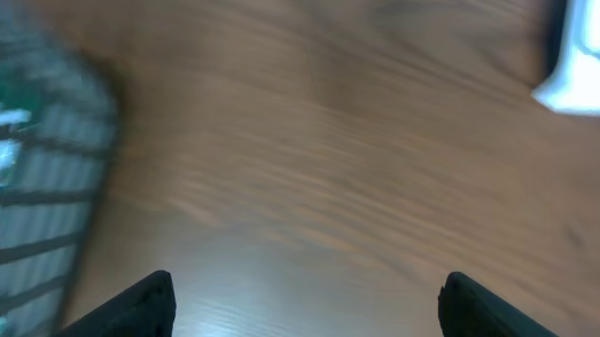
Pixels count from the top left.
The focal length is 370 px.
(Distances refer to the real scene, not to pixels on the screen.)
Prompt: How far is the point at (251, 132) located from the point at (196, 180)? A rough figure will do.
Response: That's roughly 7 centimetres.

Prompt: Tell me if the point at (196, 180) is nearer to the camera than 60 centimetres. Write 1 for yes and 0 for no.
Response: 1

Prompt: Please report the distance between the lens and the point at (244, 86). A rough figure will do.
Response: Estimated at 38 centimetres.

